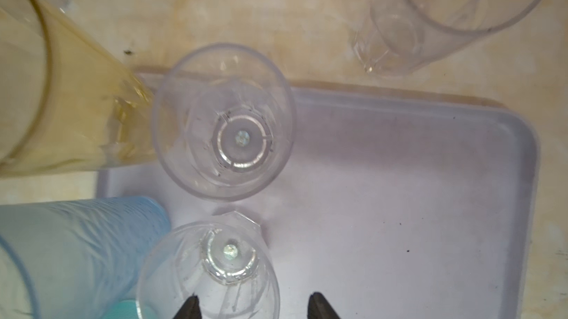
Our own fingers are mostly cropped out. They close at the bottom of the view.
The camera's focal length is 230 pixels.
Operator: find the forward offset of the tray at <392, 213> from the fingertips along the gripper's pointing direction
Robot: 4.3 inches.
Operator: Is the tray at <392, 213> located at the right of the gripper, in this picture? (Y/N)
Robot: Y.
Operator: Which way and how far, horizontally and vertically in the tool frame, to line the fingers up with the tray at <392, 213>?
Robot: Right 5.0 inches, then down 1.5 inches.
